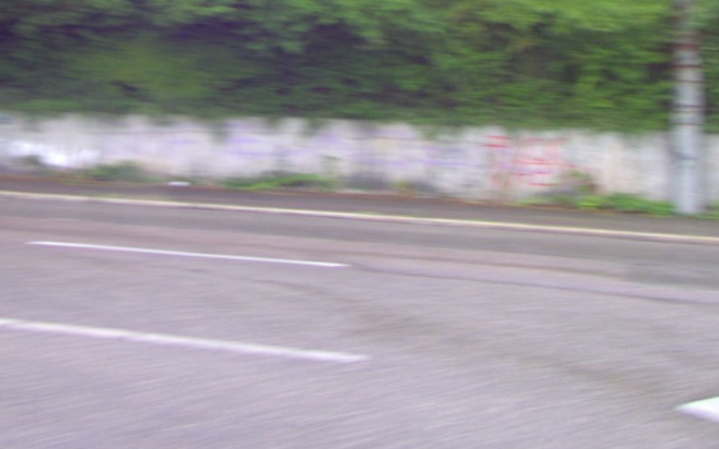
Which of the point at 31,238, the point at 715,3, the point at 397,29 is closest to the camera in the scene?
the point at 31,238

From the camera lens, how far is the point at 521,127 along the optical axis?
1473 centimetres

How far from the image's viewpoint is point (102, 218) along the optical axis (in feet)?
35.8

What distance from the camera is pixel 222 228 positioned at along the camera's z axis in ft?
35.7

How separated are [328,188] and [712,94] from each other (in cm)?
565

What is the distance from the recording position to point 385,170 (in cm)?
1505

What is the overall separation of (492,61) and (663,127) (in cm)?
253

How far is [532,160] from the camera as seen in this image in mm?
14800

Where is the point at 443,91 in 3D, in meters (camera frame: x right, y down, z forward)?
(1.30, -2.04, 15.06)

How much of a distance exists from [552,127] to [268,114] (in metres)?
4.31

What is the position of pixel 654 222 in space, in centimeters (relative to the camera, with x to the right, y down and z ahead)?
(368, -9, 1301)

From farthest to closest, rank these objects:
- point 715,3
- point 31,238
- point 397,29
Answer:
point 397,29 > point 715,3 > point 31,238

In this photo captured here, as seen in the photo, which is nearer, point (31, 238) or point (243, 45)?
point (31, 238)

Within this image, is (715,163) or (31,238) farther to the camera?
(715,163)

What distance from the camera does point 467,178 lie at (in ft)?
48.9

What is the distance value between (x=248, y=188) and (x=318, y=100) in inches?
71.1

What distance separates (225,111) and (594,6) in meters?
5.76

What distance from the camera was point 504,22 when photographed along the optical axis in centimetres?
1463

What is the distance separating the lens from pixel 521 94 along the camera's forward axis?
48.1 ft

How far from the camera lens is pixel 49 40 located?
1483 cm

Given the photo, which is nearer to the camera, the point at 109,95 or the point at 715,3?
the point at 715,3

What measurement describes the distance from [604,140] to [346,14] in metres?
4.22

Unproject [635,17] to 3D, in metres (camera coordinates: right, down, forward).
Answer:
(3.81, -2.85, 13.79)
